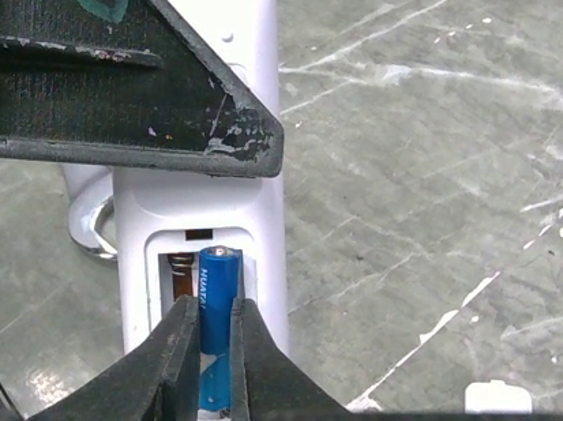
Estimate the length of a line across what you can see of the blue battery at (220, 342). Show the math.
True span ≈ 4.1 cm
Opposite edges: (220, 247), (220, 412)
Apparent span = 412 - 247 = 165 px
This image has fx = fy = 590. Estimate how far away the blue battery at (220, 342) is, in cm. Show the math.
Depth = focal length × true span / apparent span = 590 × 4.1 / 165 = 14.7 cm
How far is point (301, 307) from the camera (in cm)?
28.4
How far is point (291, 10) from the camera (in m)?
0.347
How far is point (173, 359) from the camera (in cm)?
9.9
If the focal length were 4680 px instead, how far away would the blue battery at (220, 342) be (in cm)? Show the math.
Depth = focal length × true span / apparent span = 4680 × 4.1 / 165 = 116.3 cm
